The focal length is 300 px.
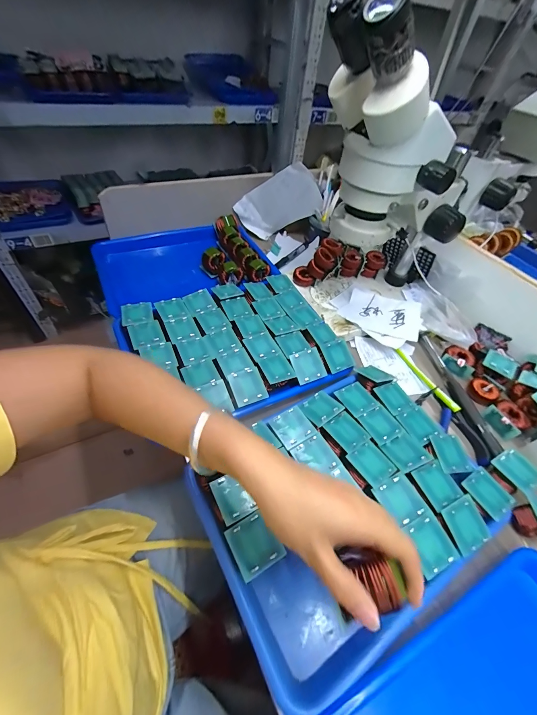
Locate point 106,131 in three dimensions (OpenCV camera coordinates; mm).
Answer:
(-563, -788, 1035)

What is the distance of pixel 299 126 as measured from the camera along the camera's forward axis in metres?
1.222

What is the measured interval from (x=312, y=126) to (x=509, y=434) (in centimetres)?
136.6

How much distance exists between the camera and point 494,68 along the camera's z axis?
1609 mm

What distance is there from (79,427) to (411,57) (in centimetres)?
125.2

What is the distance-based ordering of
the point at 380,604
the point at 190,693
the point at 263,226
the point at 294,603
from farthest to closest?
the point at 263,226, the point at 190,693, the point at 294,603, the point at 380,604

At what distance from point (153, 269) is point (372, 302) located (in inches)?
19.61

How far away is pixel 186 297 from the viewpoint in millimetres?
502

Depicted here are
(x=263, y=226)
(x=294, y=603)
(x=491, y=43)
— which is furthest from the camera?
(x=491, y=43)

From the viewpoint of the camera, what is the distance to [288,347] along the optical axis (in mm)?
463

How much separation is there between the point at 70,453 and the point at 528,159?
5.025ft

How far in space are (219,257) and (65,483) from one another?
102.1cm

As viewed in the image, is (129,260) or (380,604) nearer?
(380,604)

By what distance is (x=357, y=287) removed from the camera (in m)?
0.608

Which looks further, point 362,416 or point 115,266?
point 115,266

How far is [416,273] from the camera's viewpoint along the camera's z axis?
670 mm

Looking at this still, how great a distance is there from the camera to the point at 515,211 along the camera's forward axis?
985 millimetres

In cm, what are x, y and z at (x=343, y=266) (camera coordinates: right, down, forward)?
(15.5, -18.9, 61.5)

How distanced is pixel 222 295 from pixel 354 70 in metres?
0.331

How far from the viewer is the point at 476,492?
0.346 metres

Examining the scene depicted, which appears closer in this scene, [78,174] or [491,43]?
[78,174]

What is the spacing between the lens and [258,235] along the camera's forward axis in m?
0.768

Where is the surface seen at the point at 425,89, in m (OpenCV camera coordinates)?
(0.158, -0.269, 0.298)
